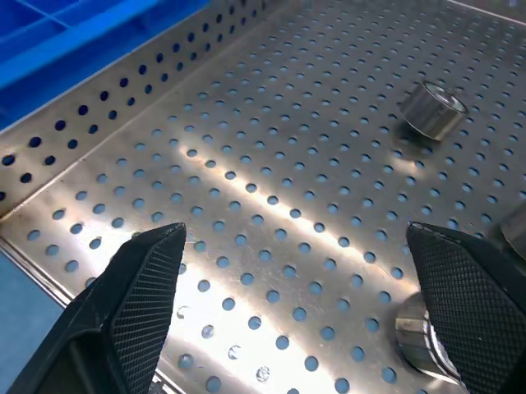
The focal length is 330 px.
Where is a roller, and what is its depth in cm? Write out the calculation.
Pixel: (432, 109)
Edges: (414, 89), (452, 127)
Apparent span = √((452 − 414)² + (127 − 89)²) = 54 px
Real span ≈ 3.6 cm
Depth = focal length × real span ÷ apparent span = 330 × 3.6 ÷ 54 = 22.0 cm
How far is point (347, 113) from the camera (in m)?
0.25
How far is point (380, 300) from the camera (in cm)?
17.2
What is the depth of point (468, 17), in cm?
33.6
